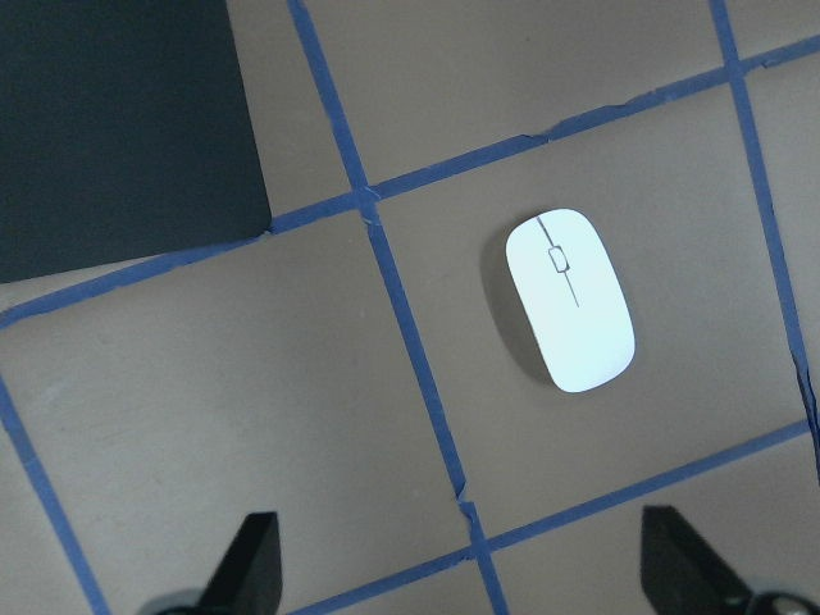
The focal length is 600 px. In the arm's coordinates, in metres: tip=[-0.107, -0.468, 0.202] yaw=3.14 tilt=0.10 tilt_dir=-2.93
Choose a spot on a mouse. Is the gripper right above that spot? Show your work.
Mouse: pixel (561, 269)
Spot straight below the gripper: (401, 371)
Offset right in the image ≈ 0.093 m
Offset up in the image ≈ 0.061 m
Image right, in the arm's axes = (cos(yaw), sin(yaw)) = (cos(3.14), sin(3.14)) = (-1.000, 0.002)
Image up, in the arm's axes = (-sin(yaw), cos(yaw)) = (-0.002, -1.000)
Move = offset right * image right + offset up * image up = 0.093 * (-1.000, 0.002) + 0.061 * (-0.002, -1.000) = (-0.093, -0.061) m
Target = tip + move = (-0.107, -0.468) + (-0.093, -0.061) = (-0.200, -0.529) m
Length of the move = sqrt((-0.093)^2 + (-0.061)^2) = 0.111 m
Lined up (within 0.02 m)? 0.111 >= 0.02, so no
